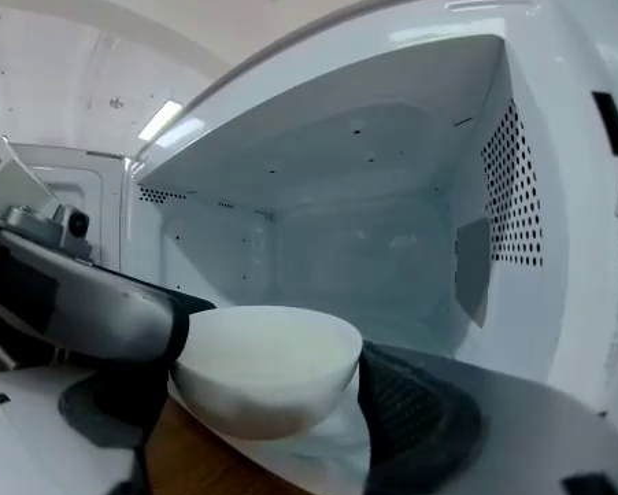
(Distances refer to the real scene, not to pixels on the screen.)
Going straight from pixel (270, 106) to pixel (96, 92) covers 167.4 inches.
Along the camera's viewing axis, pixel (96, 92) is 65.6 inches out.
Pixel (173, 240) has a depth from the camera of 8.4 inches.
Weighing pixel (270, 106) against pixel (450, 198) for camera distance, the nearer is pixel (270, 106).
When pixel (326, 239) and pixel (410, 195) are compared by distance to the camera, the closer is pixel (410, 195).
